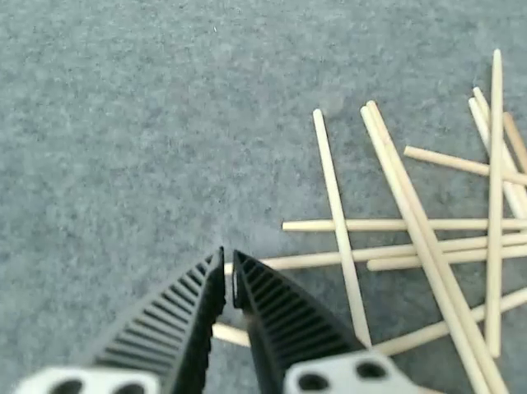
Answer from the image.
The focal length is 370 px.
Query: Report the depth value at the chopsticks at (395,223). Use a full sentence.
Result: The distance from the camera to the chopsticks at (395,223) is 18.5 cm.
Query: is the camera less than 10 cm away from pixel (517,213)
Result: No.
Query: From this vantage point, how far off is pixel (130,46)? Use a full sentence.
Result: Pixel (130,46) lies at roughly 25.2 cm from the camera.
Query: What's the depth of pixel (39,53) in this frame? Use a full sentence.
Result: The distance from the camera to pixel (39,53) is 25.1 cm.
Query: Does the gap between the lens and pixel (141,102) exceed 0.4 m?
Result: No.
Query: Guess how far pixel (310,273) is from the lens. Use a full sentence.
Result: Pixel (310,273) sits 17.4 cm from the camera.
